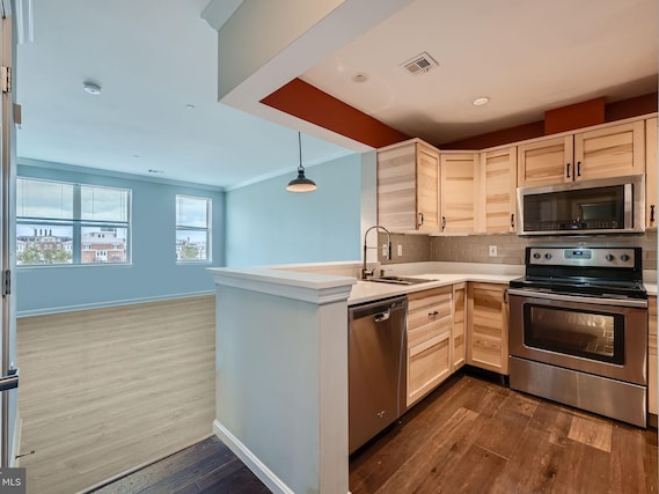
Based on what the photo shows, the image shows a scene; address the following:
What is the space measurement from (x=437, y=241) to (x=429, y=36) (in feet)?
7.71

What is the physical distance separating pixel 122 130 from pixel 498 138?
4.35 metres

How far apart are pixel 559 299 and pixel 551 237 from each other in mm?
850

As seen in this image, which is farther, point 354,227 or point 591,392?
point 354,227

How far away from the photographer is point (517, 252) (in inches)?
126

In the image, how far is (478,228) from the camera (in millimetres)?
3149

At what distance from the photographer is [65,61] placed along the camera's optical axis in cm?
218

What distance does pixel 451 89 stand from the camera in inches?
100.0

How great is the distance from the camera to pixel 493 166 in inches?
121

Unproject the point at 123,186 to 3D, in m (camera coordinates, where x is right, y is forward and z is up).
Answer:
(-3.97, 5.65, 1.16)

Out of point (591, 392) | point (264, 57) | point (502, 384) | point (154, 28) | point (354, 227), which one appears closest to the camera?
point (264, 57)

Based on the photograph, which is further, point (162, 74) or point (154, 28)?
point (162, 74)

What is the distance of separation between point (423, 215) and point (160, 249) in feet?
18.0

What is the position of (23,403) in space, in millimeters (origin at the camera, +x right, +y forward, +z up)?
(-2302, 2177, -1176)

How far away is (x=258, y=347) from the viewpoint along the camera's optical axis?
1.64 meters

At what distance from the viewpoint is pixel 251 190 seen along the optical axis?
254 inches

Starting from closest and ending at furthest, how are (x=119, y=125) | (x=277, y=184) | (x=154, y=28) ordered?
(x=154, y=28) → (x=119, y=125) → (x=277, y=184)

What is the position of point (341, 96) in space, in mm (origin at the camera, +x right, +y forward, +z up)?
(94, 2613, 1293)

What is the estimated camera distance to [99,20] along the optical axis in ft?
5.85

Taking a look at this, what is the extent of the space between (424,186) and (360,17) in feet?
6.20

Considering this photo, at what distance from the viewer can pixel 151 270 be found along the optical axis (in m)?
6.01

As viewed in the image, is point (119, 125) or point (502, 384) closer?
point (502, 384)

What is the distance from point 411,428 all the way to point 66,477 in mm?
2011
